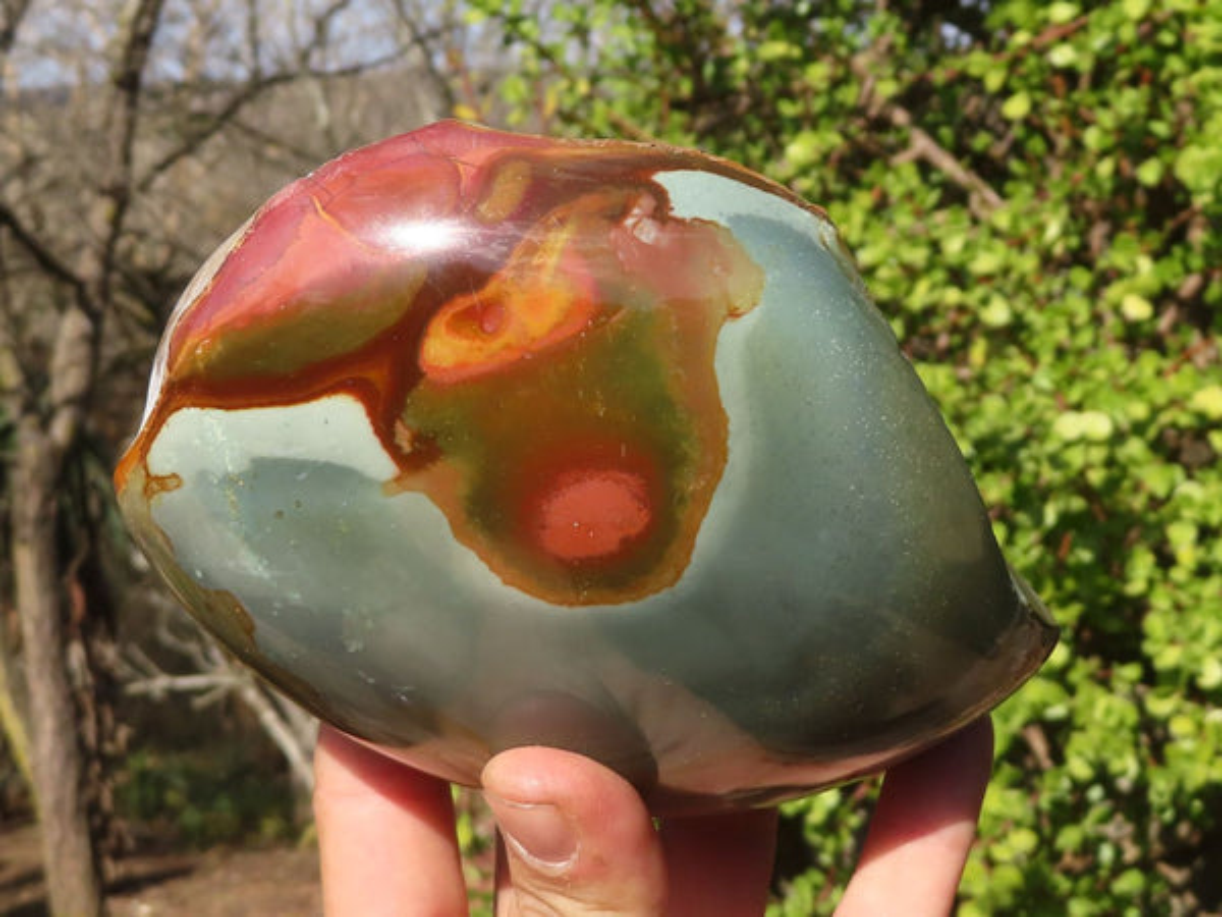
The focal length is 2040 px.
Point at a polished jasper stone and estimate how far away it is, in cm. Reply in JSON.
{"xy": [573, 473], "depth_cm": 27.6}
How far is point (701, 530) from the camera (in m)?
0.278
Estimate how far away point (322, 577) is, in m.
0.285
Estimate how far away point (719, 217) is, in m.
0.286
